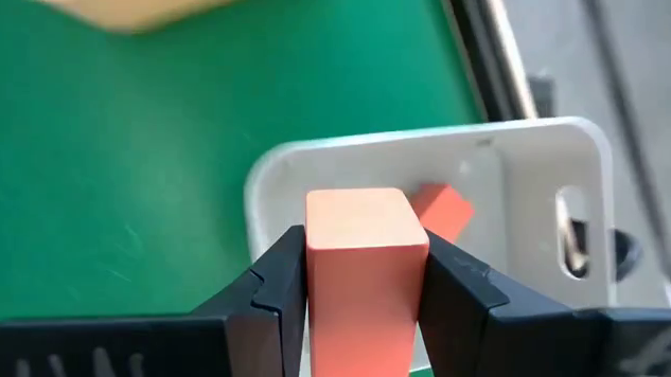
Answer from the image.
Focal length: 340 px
Q1. What's the camera depth reading for the point at (663,89)?
A1. 135 cm

Q2. Please determine how far apart the point at (663,89) and the point at (524,110) are.
A2. 163 cm

Q3. Which is the more faraway one, the point at (524,110) or the point at (635,131)?
A3. The point at (635,131)

Q4. How far are the point at (635,131) and the point at (353,60) from each other?
A4. 161 cm

Q5. Which is closer to the camera if you compare the point at (464,324) and the point at (207,176)?
A5. The point at (464,324)

